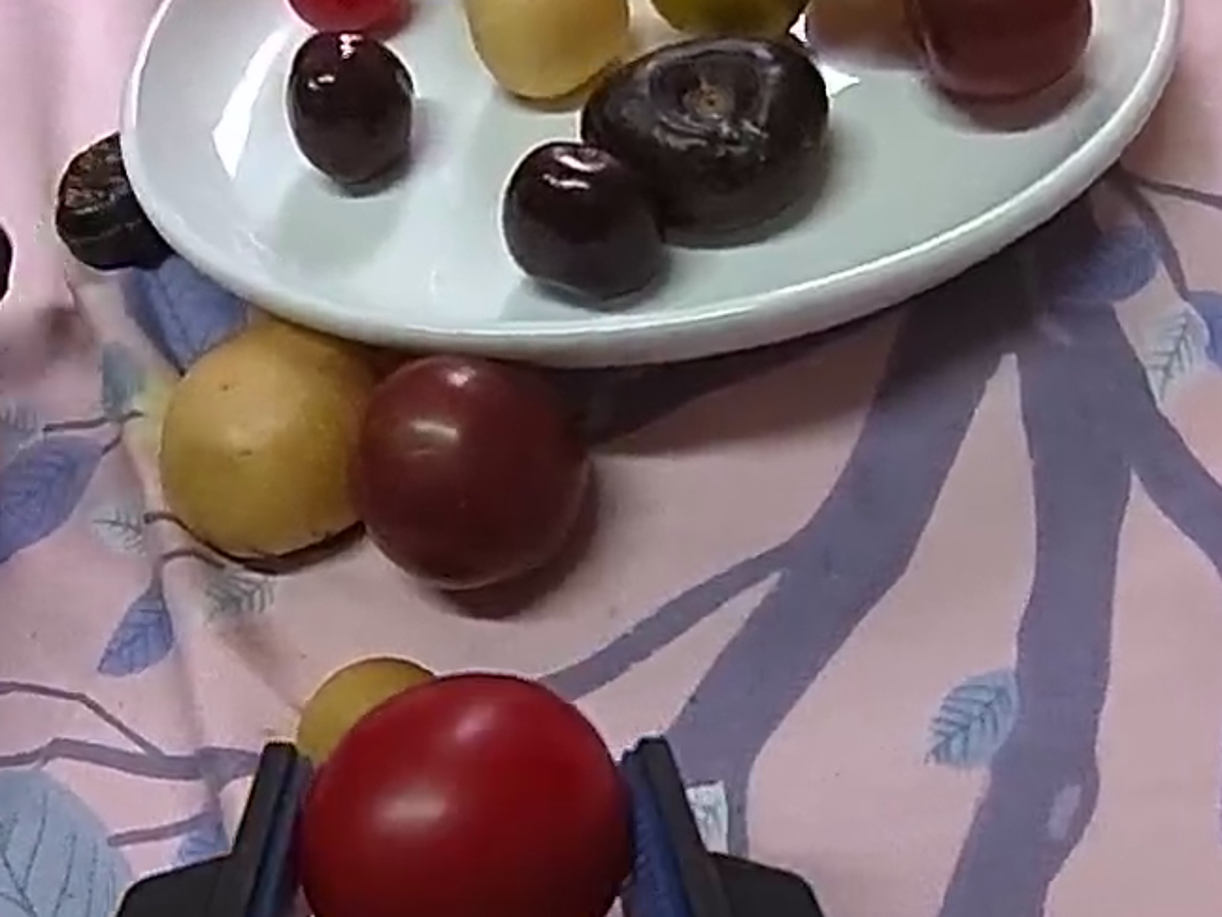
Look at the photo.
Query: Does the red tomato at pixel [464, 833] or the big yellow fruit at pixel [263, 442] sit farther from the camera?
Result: the big yellow fruit
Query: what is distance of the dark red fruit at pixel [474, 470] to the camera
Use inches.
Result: ~7.1 in
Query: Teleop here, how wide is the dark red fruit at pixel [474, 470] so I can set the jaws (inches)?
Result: ~1.5 in
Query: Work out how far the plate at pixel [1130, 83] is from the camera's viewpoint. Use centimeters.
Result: ~18.5 cm
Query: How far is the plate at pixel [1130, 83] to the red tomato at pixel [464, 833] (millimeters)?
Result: ~185 mm
